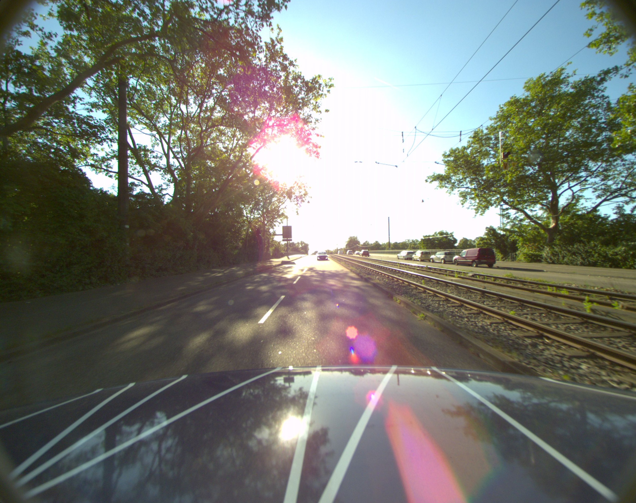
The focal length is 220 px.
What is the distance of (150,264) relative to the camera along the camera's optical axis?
40.0ft

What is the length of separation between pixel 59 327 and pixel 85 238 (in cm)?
543

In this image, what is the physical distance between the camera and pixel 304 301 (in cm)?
765

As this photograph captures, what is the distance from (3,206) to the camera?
6.50 m

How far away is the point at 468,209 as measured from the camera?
2483 cm

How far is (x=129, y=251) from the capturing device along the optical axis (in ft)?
35.1

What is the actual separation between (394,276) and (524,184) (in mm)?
16535

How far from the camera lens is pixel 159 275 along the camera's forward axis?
12.8 metres

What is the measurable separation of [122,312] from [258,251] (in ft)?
82.9

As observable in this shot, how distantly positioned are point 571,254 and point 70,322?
29358 millimetres

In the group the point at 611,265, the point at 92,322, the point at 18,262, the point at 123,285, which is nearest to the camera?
the point at 92,322

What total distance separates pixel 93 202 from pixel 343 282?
1144cm

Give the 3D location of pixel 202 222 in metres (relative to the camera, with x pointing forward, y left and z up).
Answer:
(16.40, 8.58, 2.31)

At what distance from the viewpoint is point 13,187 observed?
6.94m

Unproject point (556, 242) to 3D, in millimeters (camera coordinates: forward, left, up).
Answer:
(19202, -20427, 1033)

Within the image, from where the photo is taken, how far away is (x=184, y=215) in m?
16.0

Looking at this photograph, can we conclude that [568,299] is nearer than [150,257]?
Yes

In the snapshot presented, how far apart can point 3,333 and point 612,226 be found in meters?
31.0

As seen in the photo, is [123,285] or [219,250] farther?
[219,250]

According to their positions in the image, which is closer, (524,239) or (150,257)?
(150,257)

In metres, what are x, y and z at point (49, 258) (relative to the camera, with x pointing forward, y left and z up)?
(7.70, 9.29, -0.15)

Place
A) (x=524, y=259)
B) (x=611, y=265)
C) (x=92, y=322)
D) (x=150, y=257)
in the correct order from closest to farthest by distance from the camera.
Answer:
(x=92, y=322) < (x=150, y=257) < (x=611, y=265) < (x=524, y=259)

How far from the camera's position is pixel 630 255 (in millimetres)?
14560
